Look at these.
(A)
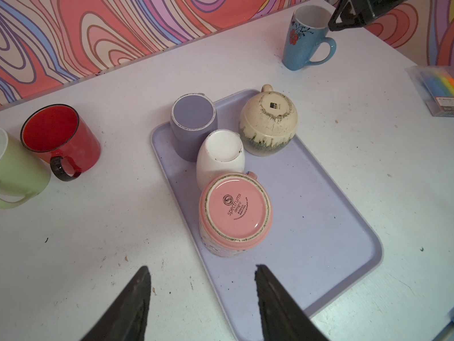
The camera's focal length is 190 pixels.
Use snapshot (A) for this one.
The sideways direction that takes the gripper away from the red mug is right.
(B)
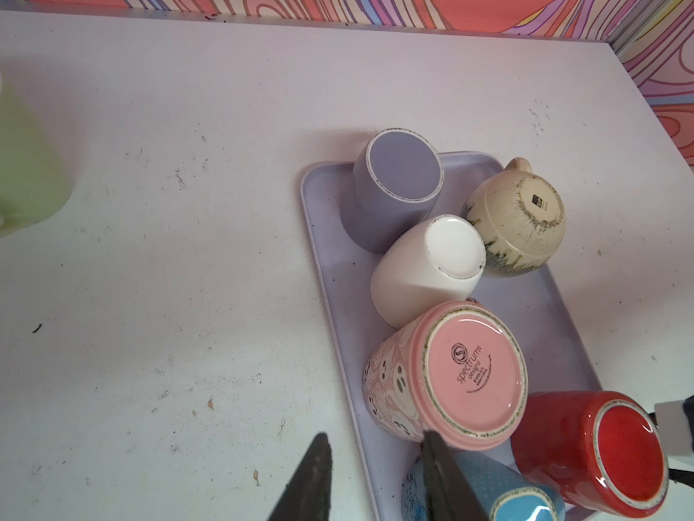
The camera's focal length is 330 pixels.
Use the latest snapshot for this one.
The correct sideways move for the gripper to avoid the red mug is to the left.
